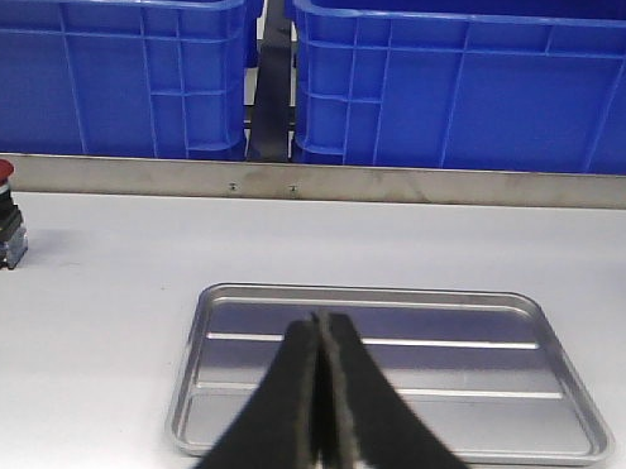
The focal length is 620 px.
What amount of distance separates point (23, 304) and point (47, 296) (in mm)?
16

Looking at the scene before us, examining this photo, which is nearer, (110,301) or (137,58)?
(110,301)

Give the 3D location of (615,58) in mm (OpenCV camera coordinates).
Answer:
(254, -148, 522)

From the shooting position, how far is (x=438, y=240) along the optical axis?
1.756ft

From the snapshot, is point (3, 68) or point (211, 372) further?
point (3, 68)

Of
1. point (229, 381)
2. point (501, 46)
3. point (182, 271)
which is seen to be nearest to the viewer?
point (229, 381)

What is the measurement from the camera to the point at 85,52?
513mm

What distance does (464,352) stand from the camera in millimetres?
408

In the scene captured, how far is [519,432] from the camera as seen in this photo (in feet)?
1.16

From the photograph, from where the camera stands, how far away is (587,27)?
1.652 ft

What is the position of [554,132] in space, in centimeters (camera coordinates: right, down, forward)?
(22.0, -9.4, 56.8)

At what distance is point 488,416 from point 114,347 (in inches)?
9.05

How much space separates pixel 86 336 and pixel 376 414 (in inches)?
14.23

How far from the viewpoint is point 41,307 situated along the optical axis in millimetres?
429

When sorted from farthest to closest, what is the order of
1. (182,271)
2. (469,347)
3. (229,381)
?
(182,271) → (469,347) → (229,381)

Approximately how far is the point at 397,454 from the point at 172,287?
402 millimetres

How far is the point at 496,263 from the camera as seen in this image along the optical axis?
1.667 ft

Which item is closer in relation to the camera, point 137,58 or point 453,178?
point 137,58

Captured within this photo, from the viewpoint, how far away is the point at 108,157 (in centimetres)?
57.0

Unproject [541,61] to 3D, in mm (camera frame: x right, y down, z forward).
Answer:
(194, -147, 523)

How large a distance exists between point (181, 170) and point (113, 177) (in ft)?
0.21

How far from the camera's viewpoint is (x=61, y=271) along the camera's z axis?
1.534 feet

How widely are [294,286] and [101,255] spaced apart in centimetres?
15.8
